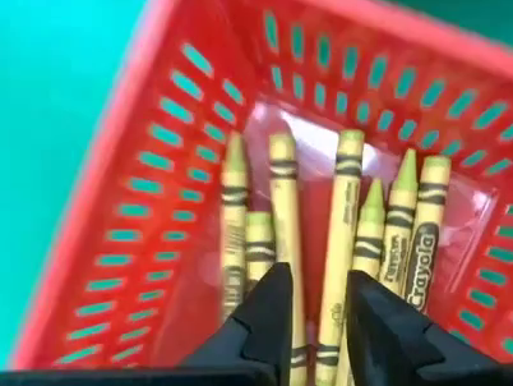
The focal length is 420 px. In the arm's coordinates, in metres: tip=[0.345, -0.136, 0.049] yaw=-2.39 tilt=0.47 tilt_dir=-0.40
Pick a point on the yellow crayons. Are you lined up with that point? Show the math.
Yellow crayons: at (349, 229)
Going straight down, the gripper lands at: (330, 278)
Offset right in the picture ≈ 0.007 m
Offset up in the picture ≈ 0.017 m
Picture right, in the arm's axes = (cos(yaw), sin(yaw)) = (cos(-2.39), sin(-2.39)) = (-0.731, -0.683)
Picture up, in the arm's axes = (-sin(yaw), cos(yaw)) = (0.683, -0.731)
Move = offset right * picture right + offset up * picture up = 0.007 * (-0.731, -0.683) + 0.017 * (0.683, -0.731) = (0.006, -0.017) m
Target = tip + move = (0.345, -0.136) + (0.006, -0.017) = (0.351, -0.153) m
Distance to move = sqrt(0.006^2 + (-0.017)^2) = 0.018 m
Lined up (within 0.02 m)? 0.018 < 0.02, so yes
